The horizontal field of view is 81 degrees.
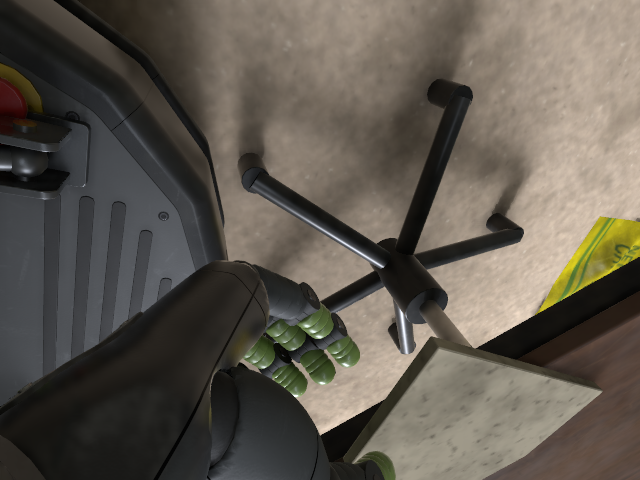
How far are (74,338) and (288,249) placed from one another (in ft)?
1.209

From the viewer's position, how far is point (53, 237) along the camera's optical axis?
0.292 meters

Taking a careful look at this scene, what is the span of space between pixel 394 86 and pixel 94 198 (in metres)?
0.445

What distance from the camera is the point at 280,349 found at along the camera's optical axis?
204 millimetres

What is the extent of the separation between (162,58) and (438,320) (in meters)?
0.486

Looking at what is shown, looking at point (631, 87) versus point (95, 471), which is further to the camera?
point (631, 87)

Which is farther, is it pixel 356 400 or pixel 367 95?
pixel 356 400

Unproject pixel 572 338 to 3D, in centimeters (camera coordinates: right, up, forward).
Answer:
(14.8, -5.8, 21.8)

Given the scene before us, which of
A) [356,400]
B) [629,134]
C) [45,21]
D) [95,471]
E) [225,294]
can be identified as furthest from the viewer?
[356,400]

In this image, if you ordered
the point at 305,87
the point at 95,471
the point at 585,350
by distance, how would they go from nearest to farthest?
1. the point at 95,471
2. the point at 585,350
3. the point at 305,87

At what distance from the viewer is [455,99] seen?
528mm

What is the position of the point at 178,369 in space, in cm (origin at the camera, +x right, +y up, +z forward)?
(-3.1, -2.9, 8.3)

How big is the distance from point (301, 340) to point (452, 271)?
0.681m

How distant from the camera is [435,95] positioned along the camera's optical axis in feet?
1.844

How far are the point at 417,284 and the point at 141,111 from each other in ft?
1.327

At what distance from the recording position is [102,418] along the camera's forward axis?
67mm

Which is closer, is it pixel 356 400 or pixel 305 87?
pixel 305 87

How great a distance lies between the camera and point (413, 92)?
577 mm

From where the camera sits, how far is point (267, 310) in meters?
0.129

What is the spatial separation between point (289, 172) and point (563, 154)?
21.32 inches

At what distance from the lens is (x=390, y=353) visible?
89.9 centimetres

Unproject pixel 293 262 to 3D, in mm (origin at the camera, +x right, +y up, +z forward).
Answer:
(-48, -41, 680)

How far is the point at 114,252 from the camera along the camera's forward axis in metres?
0.312
